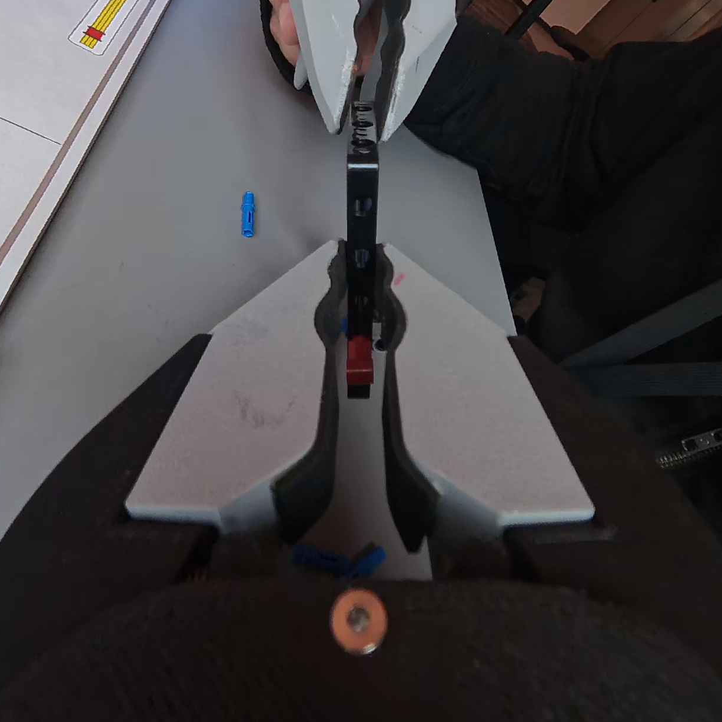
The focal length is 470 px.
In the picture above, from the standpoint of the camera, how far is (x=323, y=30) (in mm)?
148

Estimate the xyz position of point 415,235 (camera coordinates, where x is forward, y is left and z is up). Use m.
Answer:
(0.284, -0.033, 0.081)

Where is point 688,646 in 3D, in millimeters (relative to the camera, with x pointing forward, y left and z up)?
(57, -35, -30)

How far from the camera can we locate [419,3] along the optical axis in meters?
0.16

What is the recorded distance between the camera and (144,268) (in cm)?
17.0

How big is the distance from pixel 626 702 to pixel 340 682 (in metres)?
0.03

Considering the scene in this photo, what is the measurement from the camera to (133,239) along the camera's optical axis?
0.17 metres

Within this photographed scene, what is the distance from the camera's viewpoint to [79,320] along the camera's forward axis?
0.15 metres

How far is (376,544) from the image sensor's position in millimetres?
178

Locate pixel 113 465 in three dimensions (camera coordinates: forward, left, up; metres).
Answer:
(0.073, 0.037, -0.014)

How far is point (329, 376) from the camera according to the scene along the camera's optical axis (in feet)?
0.29

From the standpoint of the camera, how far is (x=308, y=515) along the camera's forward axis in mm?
81

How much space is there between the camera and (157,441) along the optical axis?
77 millimetres
